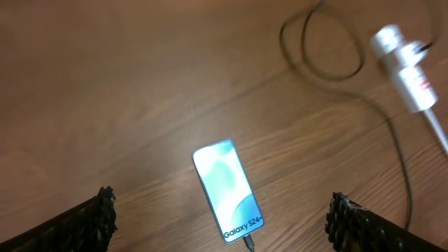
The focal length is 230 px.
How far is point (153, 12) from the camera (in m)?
0.431
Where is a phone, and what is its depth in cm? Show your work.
Pixel: (232, 201)
Opposite edges: (211, 145), (245, 234)
Size in the image = sqrt((245 - 211)**2 + (234 - 145)**2) = 95 px
Physical size ~ 15.9 cm
Distance from the camera = focal length * physical size / size in the image = 230 * 15.9 / 95 = 38.5 cm
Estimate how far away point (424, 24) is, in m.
0.598
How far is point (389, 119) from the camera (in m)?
0.503
